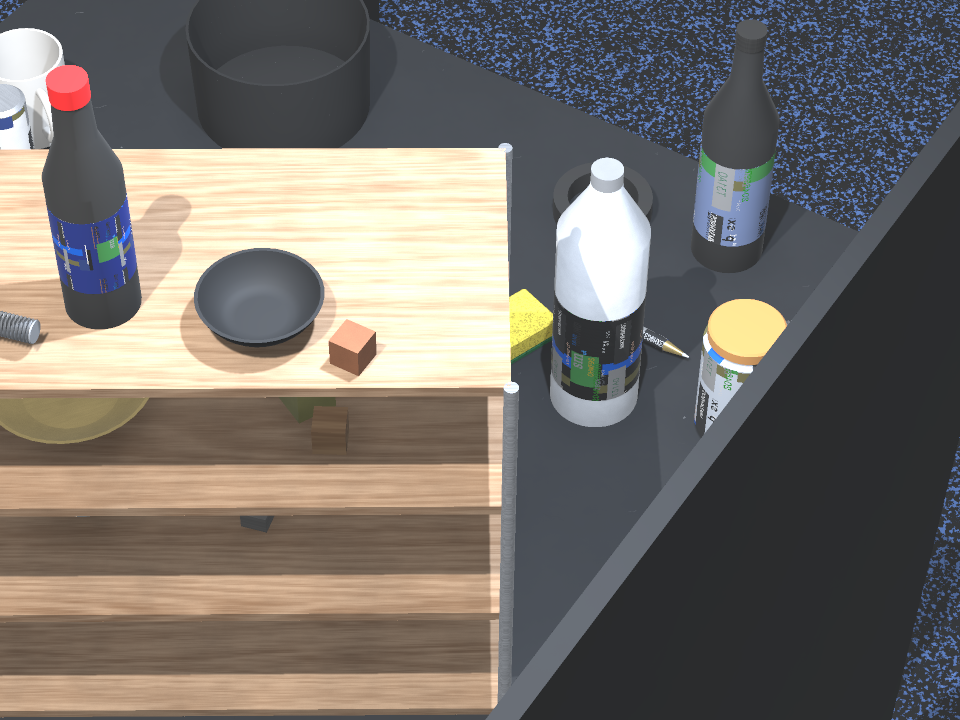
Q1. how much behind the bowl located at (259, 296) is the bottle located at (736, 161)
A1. ~0.52 meters

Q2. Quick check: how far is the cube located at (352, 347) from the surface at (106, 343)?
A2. ~0.19 meters

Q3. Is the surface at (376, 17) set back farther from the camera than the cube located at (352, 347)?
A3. yes

